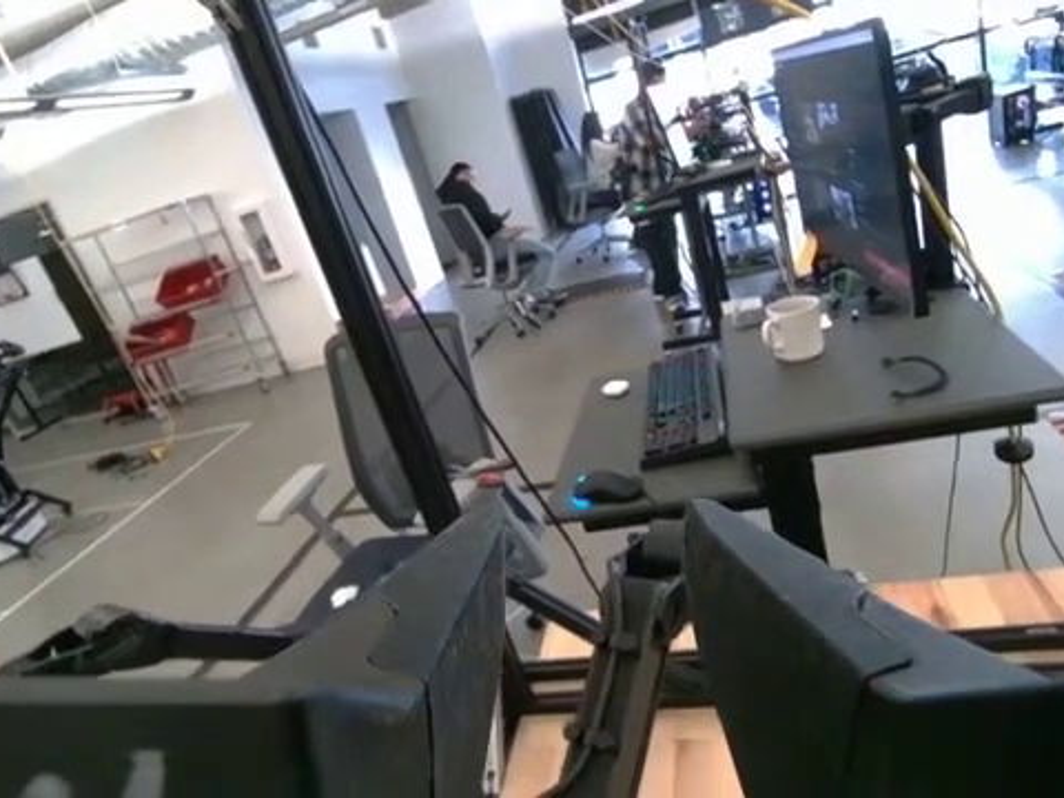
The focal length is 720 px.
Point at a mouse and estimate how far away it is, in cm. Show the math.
Pixel: (601, 486)
Edge pixels: (575, 487), (641, 487)
Apparent size = 641 − 575 = 66 px
Physical size ≈ 11.8 cm
Distance = focal length × physical size ÷ apparent size = 720 × 11.8 ÷ 66 = 128.7 cm
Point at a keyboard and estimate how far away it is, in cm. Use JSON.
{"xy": [686, 422], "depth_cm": 129.9}
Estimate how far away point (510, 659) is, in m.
0.879
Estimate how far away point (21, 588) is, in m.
3.762
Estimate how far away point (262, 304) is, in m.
5.536
